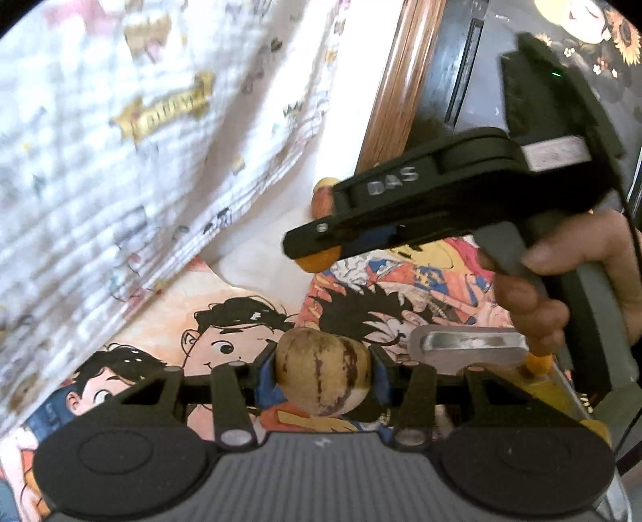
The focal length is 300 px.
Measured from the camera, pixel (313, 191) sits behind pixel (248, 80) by 12.1 inches.
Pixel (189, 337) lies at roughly 8.4 inches from the camera.
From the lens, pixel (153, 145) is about 5.0 inches away.
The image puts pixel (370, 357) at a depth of 5.1 inches.
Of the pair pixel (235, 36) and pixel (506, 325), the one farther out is pixel (506, 325).
